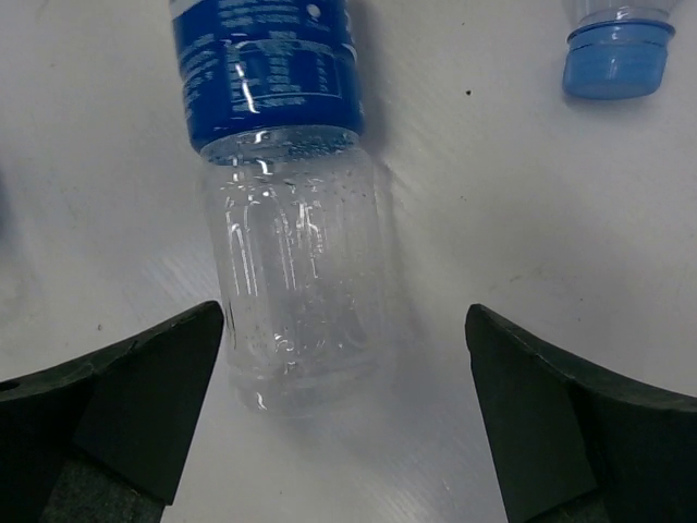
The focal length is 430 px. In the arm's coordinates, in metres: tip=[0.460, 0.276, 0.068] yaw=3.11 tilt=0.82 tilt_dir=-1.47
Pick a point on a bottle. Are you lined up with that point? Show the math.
Bottle: pixel (274, 113)
Spot straight below the gripper: (361, 294)
Gap right in the picture ≈ -0.017 m
Gap up in the picture ≈ 0.064 m
Picture right, in the arm's axes = (cos(yaw), sin(yaw)) = (cos(3.11), sin(3.11)) = (-1.000, 0.032)
Picture up, in the arm's axes = (-sin(yaw), cos(yaw)) = (-0.032, -1.000)
Move = gap right * picture right + gap up * picture up = -0.017 * (-1.000, 0.032) + 0.064 * (-0.032, -1.000) = (0.015, -0.065) m
Goal = tip + move = (0.460, 0.276) + (0.015, -0.065) = (0.475, 0.211) m
Length of the move = sqrt(0.015^2 + (-0.065)^2) = 0.067 m
Lined up (within 0.02 m)? 0.067 >= 0.02, so no
